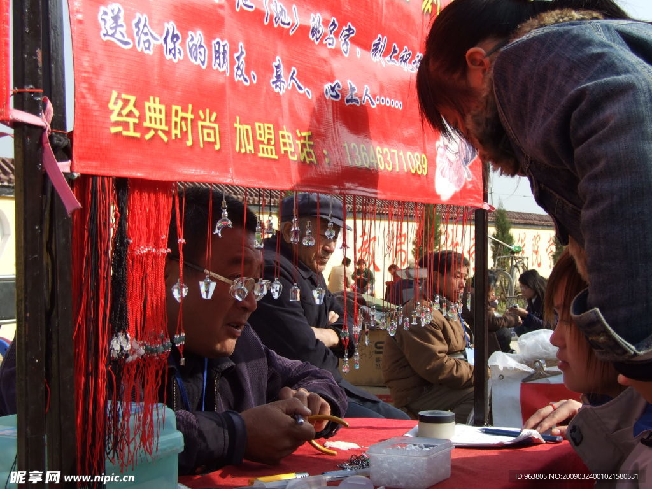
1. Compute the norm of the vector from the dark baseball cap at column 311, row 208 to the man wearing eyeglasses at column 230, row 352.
0.76 meters
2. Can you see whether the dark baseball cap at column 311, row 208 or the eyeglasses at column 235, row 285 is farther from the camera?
the dark baseball cap
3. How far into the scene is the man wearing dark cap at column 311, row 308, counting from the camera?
2.97 meters
